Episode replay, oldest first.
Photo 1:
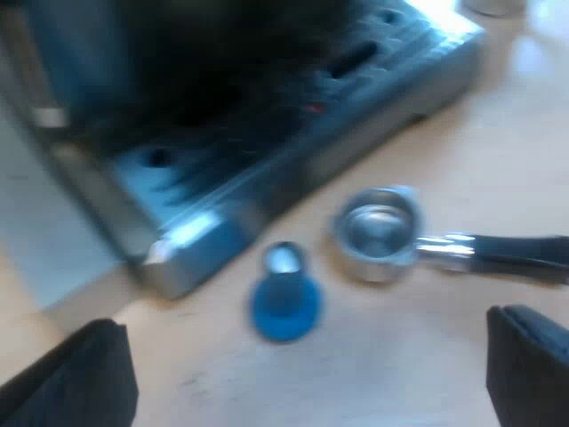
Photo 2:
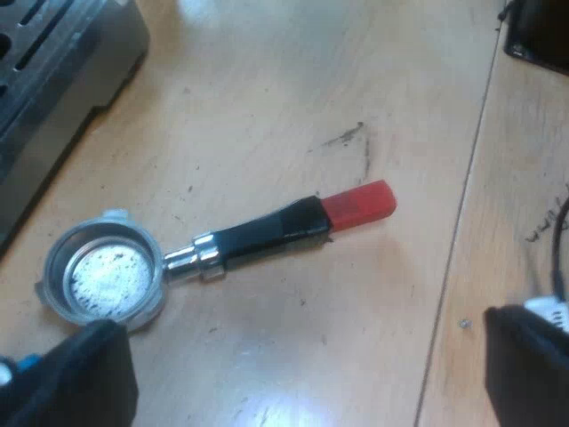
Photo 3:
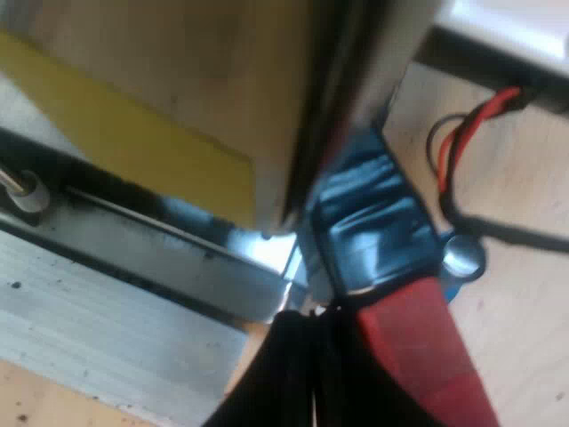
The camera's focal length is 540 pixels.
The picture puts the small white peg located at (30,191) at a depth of 20.4 centimetres.
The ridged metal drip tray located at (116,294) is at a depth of 24.3 centimetres.
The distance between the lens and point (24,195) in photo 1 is 35.8 centimetres.
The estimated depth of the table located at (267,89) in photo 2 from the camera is 40.0 centimetres.
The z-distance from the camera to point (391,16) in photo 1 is 44.4 centimetres.
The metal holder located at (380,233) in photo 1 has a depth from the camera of 38.1 centimetres.
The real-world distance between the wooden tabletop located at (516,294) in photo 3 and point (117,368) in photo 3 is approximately 22.0 centimetres.
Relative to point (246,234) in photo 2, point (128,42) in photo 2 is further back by 5.1 centimetres.
